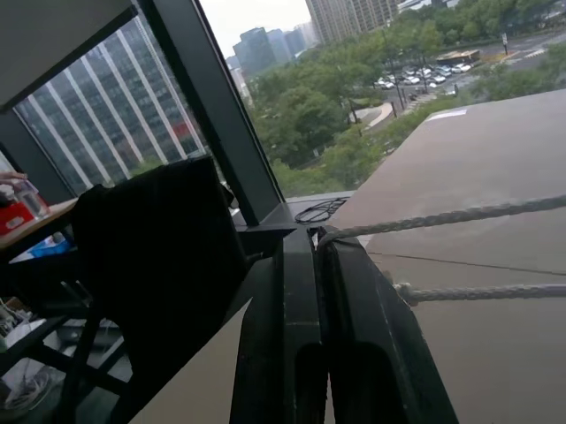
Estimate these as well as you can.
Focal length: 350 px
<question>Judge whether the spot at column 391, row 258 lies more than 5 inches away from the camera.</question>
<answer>Yes</answer>
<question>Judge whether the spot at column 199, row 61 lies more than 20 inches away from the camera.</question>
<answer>Yes</answer>
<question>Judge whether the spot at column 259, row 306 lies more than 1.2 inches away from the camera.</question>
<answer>Yes</answer>
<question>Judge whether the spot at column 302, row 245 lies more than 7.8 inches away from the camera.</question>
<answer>No</answer>
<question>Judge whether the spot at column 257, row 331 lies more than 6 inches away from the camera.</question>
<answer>No</answer>
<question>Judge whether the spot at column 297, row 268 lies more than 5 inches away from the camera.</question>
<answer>No</answer>
